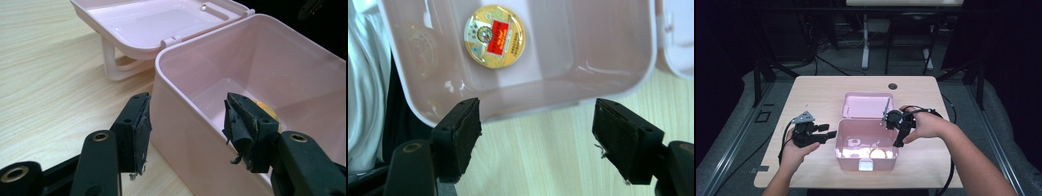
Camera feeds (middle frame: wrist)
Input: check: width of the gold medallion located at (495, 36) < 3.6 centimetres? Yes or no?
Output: No
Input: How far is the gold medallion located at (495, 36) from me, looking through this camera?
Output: 19.9 centimetres
